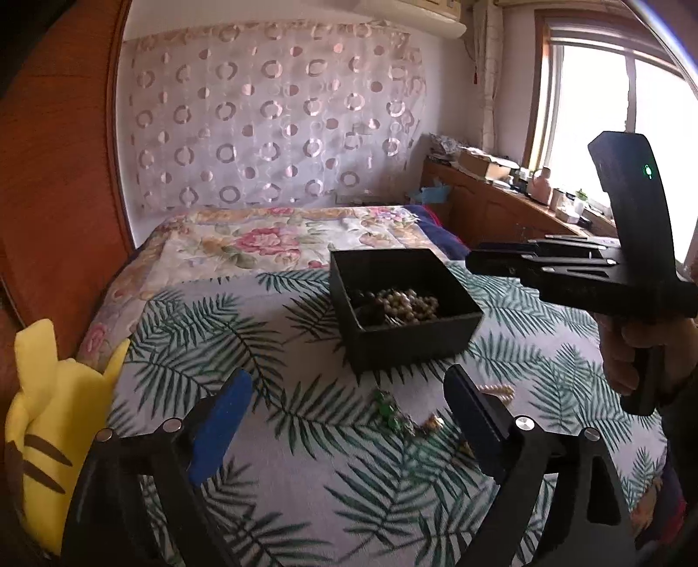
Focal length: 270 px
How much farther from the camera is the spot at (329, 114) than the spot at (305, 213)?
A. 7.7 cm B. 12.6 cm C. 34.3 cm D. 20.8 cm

C

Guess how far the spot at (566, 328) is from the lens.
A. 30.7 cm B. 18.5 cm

A

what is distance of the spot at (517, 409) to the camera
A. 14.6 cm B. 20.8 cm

B

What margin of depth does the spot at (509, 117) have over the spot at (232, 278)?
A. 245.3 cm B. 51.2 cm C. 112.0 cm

C

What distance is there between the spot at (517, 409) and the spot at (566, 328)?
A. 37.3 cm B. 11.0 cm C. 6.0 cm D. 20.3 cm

D

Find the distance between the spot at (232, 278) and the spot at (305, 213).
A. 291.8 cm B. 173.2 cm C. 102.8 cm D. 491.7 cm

C

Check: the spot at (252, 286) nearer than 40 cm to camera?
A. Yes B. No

A

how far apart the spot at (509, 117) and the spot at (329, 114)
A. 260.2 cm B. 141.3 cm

B

